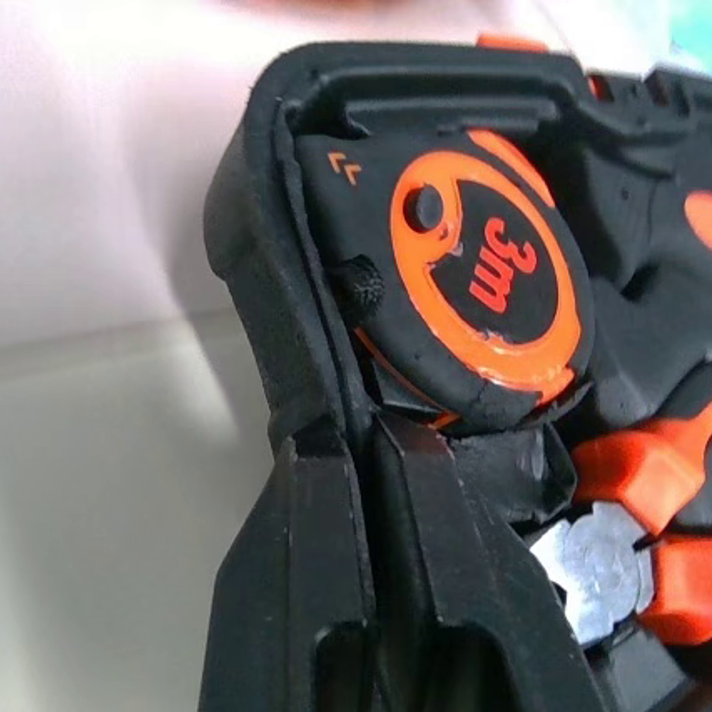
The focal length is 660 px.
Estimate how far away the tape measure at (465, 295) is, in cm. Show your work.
Physical size ≈ 5.3 cm
Edge pixels: (404, 136), (515, 423)
Size in pixels = √((515 − 404)² + (423 − 136)²) = 308 px
Distance from the camera = focal length × physical size / size in pixels = 660 × 5.3 / 308 = 11.4 cm
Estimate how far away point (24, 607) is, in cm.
12.4
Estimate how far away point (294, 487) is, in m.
0.075
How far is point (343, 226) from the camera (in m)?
0.101
